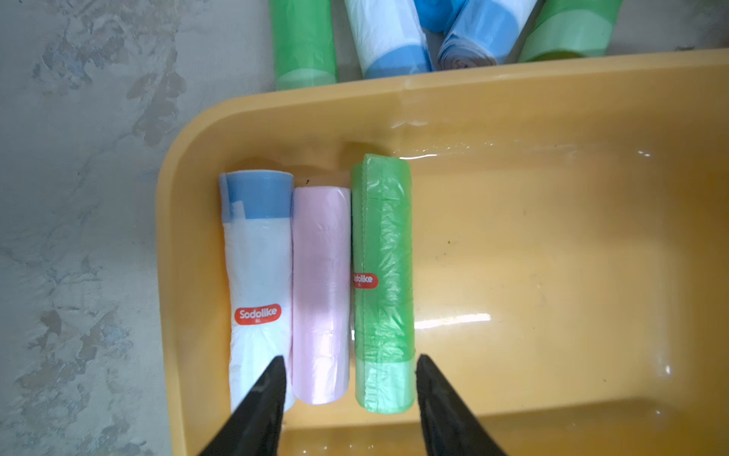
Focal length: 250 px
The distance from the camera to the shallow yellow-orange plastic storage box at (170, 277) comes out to 5.1 in.
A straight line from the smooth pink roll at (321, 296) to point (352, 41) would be 7.3 in long.
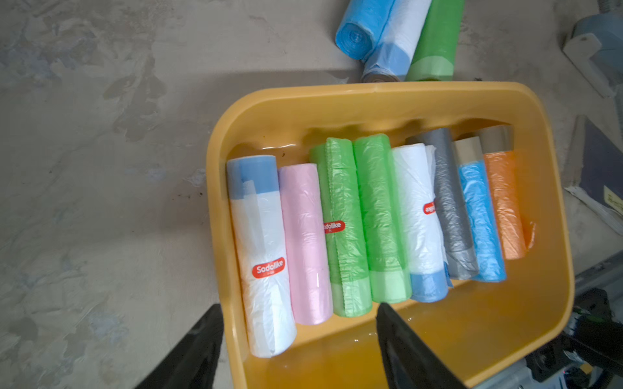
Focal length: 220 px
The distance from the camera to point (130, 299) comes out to 7.2 in.
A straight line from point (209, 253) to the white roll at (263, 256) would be 2.6 in long.
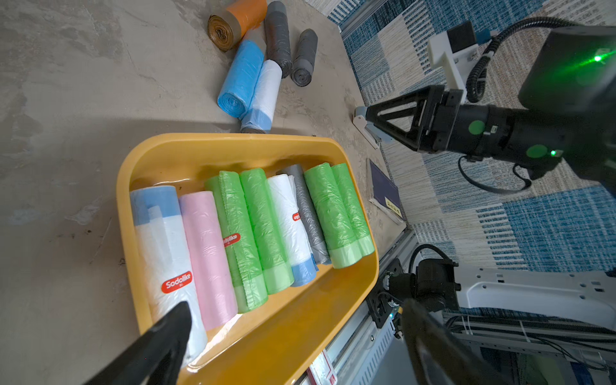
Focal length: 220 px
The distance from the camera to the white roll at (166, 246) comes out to 7.5 in.
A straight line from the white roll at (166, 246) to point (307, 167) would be 11.1 in long.
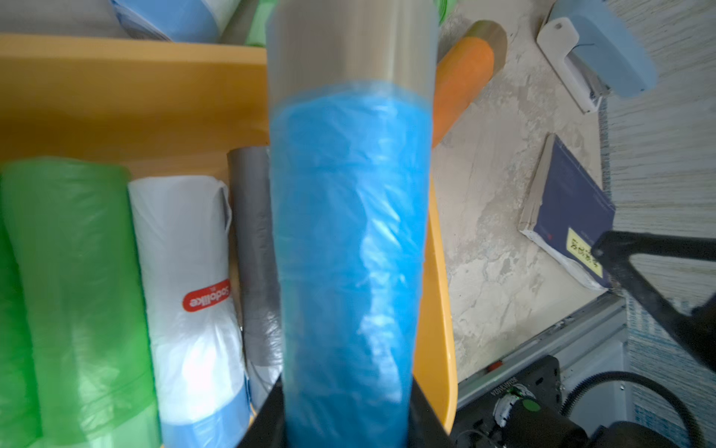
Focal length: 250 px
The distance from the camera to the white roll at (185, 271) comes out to 5.0 in.
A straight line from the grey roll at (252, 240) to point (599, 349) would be 21.2 in long.
